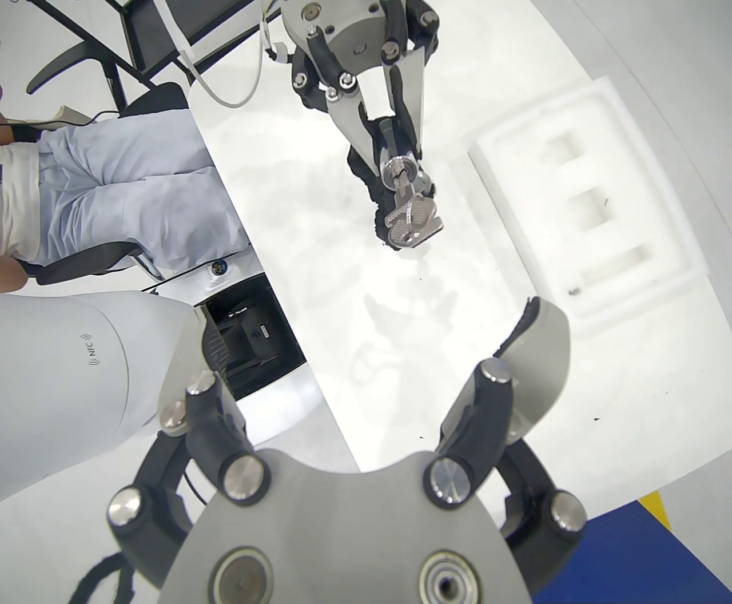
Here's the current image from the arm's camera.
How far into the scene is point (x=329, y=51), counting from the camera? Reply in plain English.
Its depth is about 15.0 cm.
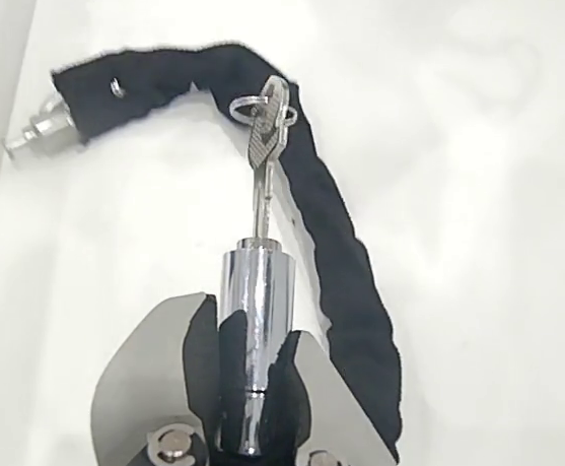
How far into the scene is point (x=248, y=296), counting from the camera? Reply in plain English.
Its depth is about 12.0 cm.
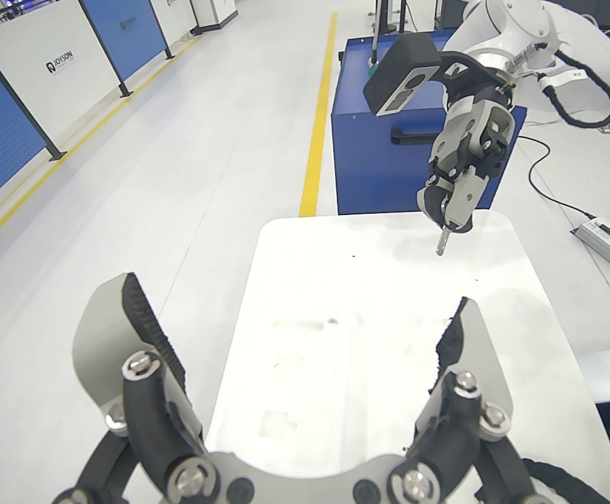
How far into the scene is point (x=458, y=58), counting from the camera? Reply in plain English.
Its depth is about 28.4 cm.
